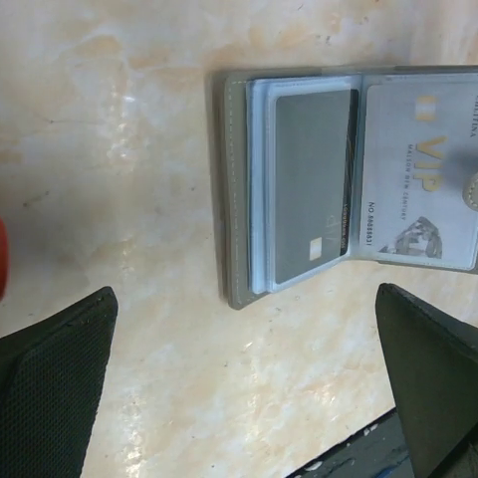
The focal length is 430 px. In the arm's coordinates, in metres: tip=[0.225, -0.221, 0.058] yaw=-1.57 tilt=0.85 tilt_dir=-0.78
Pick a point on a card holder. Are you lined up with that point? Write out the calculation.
Card holder: pixel (372, 159)
Spot straight below the gripper: (182, 259)
Gap right in the image ≈ 0.096 m
Gap up in the image ≈ 0.037 m
Image right, in the arm's axes = (cos(yaw), sin(yaw)) = (cos(-1.57), sin(-1.57)) = (0.001, -1.000)
Image up, in the arm's axes = (-sin(yaw), cos(yaw)) = (1.000, 0.001)
Move = gap right · image right + gap up · image up = 0.096 · (0.001, -1.000) + 0.037 · (1.000, 0.001) = (0.037, -0.096) m
Goal = tip + move = (0.225, -0.221) + (0.037, -0.096) = (0.262, -0.317) m
Distance to move = √(0.037² + (-0.096)²) = 0.103 m
Lined up (within 0.02 m)? 0.103 ≥ 0.02, so no
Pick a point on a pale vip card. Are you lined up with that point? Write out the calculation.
Pale vip card: pixel (433, 112)
Spot straight below the gripper: (182, 259)
Gap right in the image ≈ 0.104 m
Gap up in the image ≈ 0.061 m
Image right, in the arm's axes = (cos(yaw), sin(yaw)) = (cos(-1.57), sin(-1.57)) = (0.001, -1.000)
Image up, in the arm's axes = (-sin(yaw), cos(yaw)) = (1.000, 0.001)
Move = gap right · image right + gap up · image up = 0.104 · (0.001, -1.000) + 0.061 · (1.000, 0.001) = (0.061, -0.104) m
Goal = tip + move = (0.225, -0.221) + (0.061, -0.104) = (0.286, -0.325) m
Distance to move = √(0.061² + (-0.104)²) = 0.121 m
Lined up (within 0.02 m)? 0.121 ≥ 0.02, so no
